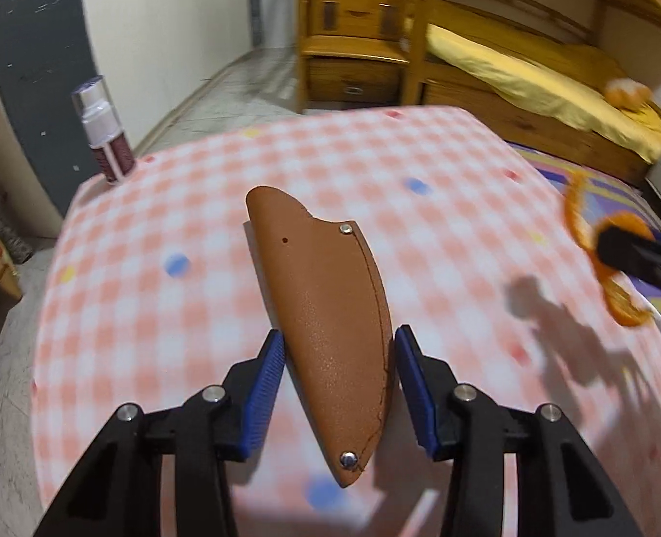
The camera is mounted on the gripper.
Okay, the leather sheath at <325, 326> versus the spot at <283, 221>: which one's closer to the camera?
=> the leather sheath at <325, 326>
Can you measure the leather sheath at <325, 326> to the spot at <271, 180>? Measure in m. Roughly is fine.
=> around 0.12m
From the camera, how far is the spot at <499, 180>? Measure in m. Roughly is fine.
=> around 0.21m
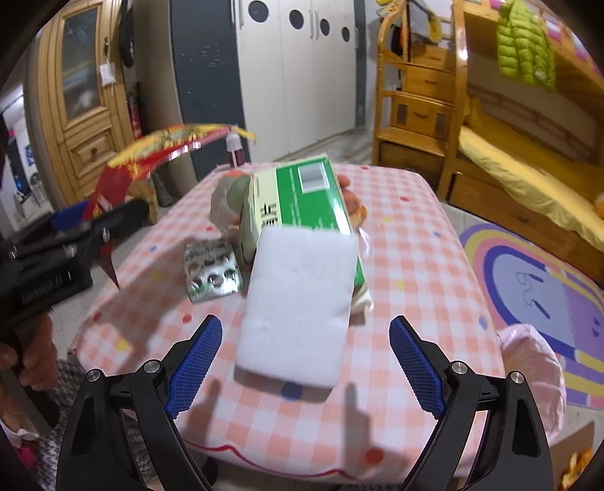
Okay, the green carton at <306, 193> versus the soft white foam block at <302, 302>: which one's closer to the camera?
=> the soft white foam block
Can you measure the soft white foam block at <302, 302> to the green carton at <306, 193>? Measure in m. Roughly is fine.
=> around 0.11m
From the camera, how far is the spot at <429, 337>? Measure in m. Roughly is fine.
=> around 0.16m
